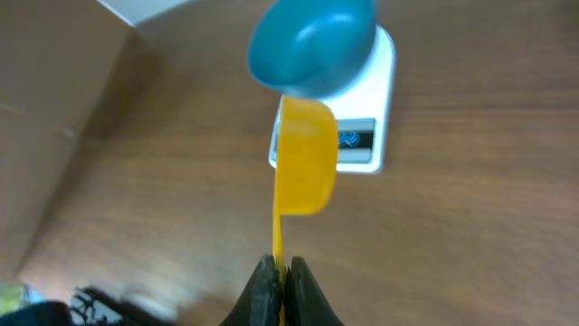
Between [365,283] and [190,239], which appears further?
[190,239]

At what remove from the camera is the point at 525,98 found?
0.289 metres

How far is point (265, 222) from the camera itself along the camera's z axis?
1.303 ft

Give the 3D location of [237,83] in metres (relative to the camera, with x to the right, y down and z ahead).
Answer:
(-0.093, -0.148, 0.550)

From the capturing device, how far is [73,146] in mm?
846

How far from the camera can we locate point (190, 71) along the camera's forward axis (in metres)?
0.662

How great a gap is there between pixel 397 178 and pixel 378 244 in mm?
74

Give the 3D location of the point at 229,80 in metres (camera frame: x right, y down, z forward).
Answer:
(-0.111, -0.159, 0.566)

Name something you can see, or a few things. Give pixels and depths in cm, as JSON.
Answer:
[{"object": "bowl", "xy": [311, 41], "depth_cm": 41.8}, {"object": "scoop", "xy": [306, 167], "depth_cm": 13.3}]

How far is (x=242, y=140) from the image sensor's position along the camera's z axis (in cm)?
48.1

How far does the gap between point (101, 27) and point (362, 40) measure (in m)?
0.932

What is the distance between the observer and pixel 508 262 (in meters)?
0.249

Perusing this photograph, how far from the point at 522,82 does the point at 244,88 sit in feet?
1.306

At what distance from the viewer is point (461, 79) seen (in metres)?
0.329

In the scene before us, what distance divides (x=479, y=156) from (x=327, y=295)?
0.213 m

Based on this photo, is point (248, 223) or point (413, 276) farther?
point (248, 223)

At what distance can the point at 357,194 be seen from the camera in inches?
13.52

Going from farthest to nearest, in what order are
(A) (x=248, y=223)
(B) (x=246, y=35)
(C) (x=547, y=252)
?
(B) (x=246, y=35)
(A) (x=248, y=223)
(C) (x=547, y=252)
